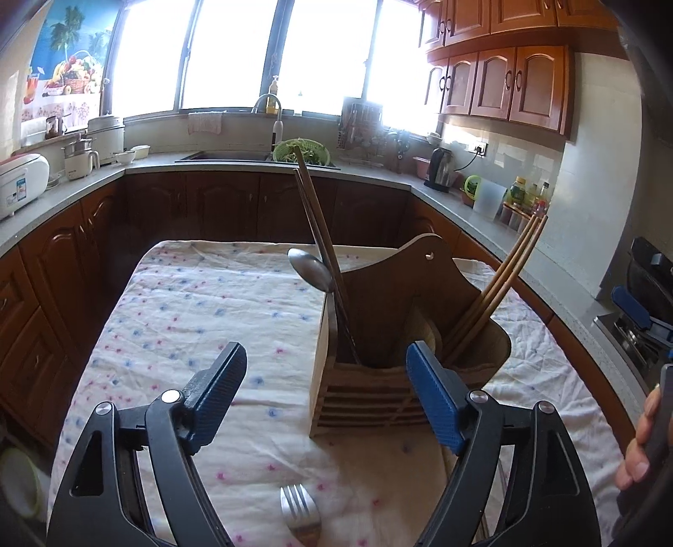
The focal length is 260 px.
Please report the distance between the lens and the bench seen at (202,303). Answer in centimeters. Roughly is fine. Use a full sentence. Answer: Measured from the camera, the bench seen at (202,303) is 34 cm away.
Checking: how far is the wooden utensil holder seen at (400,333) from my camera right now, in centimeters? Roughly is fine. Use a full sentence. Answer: From the lens, the wooden utensil holder seen at (400,333) is about 21 cm away.
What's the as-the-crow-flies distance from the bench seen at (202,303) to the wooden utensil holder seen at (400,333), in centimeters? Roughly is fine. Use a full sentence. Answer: distance from the bench seen at (202,303) to the wooden utensil holder seen at (400,333) is roughly 27 cm
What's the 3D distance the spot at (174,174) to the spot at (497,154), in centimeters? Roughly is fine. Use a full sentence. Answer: Between the spot at (174,174) and the spot at (497,154), the distance is 171 cm.
